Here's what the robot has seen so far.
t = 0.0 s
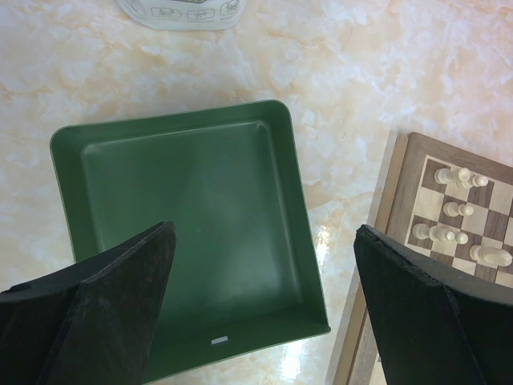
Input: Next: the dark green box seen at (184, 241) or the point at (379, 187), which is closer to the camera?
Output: the dark green box seen at (184, 241)
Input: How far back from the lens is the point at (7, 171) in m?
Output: ~0.265 m
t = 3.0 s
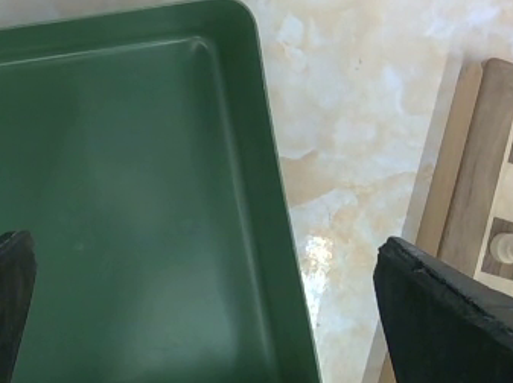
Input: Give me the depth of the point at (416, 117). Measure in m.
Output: ~0.347 m
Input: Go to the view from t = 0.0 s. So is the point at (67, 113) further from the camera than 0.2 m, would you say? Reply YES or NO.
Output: YES
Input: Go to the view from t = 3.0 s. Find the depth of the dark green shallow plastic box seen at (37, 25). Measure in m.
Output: ~0.231 m
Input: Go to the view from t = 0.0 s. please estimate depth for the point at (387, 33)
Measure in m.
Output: ~0.346 m
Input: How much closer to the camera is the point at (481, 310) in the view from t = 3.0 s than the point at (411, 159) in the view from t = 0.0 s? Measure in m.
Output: 0.223 m
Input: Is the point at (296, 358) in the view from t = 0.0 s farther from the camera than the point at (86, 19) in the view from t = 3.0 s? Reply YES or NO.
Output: YES
